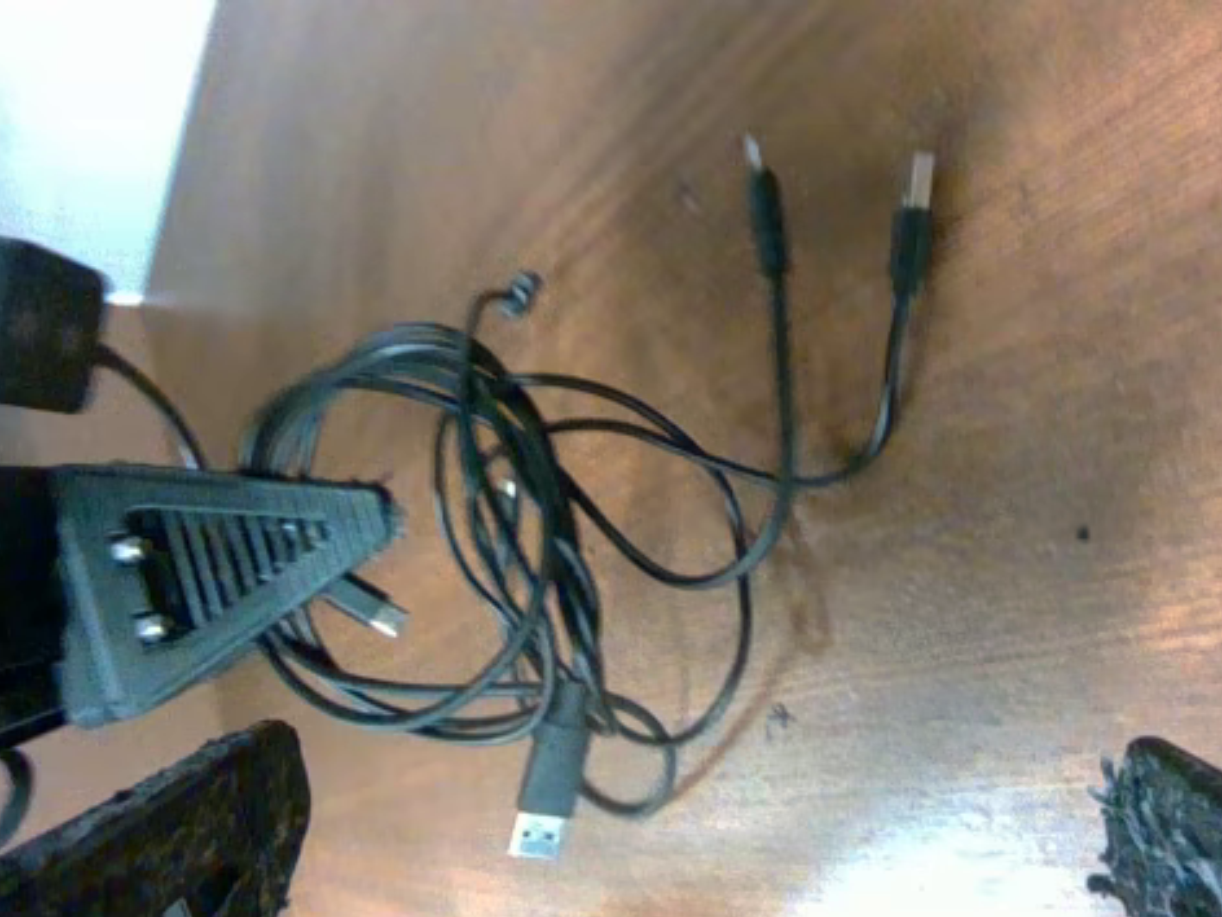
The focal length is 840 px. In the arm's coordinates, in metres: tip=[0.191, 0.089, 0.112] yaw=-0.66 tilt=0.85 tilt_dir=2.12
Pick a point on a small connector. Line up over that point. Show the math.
Small connector: at (555, 773)
Going straight down, the gripper lands at: (1142, 565)
Offset right in the picture ≈ -0.110 m
Offset up in the picture ≈ -0.064 m
Picture right, in the arm's axes = (cos(yaw), sin(yaw)) = (cos(-0.66), sin(-0.66)) = (0.790, -0.613)
Picture up, in the arm's axes = (-sin(yaw), cos(yaw)) = (0.613, 0.790)
Move = offset right × picture right + offset up × picture up = -0.110 × (0.790, -0.613) + (-0.064) × (0.613, 0.790) = (-0.126, 0.017) m
Target = tip + move = (0.191, 0.089) + (-0.126, 0.017) = (0.065, 0.106) m
Distance to move = √((-0.126)² + 0.017²) = 0.127 m
Already lined up (within 0.02 m)? 0.127 ≥ 0.02, so no
